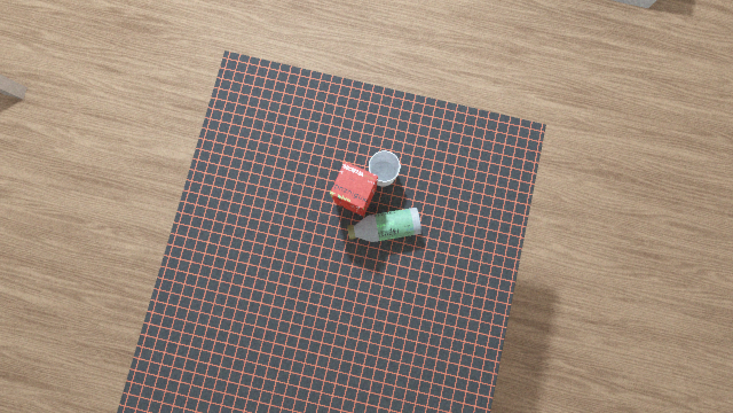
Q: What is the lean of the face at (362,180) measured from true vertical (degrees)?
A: 90 deg
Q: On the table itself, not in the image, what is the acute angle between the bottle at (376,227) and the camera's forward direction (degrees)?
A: 81 deg
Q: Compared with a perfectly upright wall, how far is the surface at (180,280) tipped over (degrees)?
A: 90 deg
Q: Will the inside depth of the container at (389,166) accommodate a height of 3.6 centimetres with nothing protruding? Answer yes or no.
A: Yes
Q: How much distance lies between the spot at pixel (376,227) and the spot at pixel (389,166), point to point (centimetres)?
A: 15.2 centimetres
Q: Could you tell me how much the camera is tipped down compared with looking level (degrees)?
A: 83 deg
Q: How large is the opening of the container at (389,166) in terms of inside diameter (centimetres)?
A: 6.2 centimetres
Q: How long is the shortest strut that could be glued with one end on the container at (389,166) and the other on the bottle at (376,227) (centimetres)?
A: 5.9 centimetres
